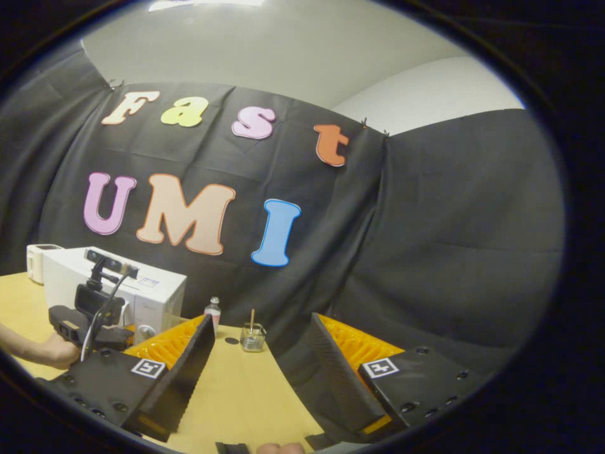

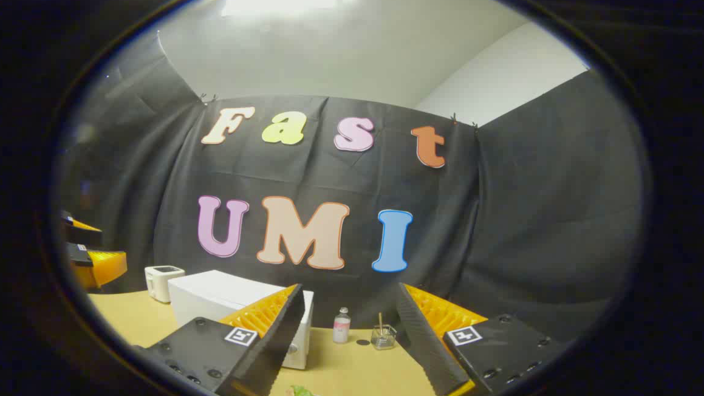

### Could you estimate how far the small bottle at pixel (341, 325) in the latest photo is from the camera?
about 0.577 m

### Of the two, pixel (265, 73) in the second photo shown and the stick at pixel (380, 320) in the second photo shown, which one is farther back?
pixel (265, 73) in the second photo shown

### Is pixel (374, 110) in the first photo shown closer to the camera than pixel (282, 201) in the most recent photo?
no

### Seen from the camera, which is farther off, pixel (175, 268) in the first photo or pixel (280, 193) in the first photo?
pixel (280, 193) in the first photo

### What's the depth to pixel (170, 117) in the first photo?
about 0.680 m

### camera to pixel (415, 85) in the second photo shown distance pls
about 1.835 m

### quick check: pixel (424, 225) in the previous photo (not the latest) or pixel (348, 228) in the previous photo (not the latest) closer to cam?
pixel (424, 225) in the previous photo (not the latest)

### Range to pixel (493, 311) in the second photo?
about 0.516 m

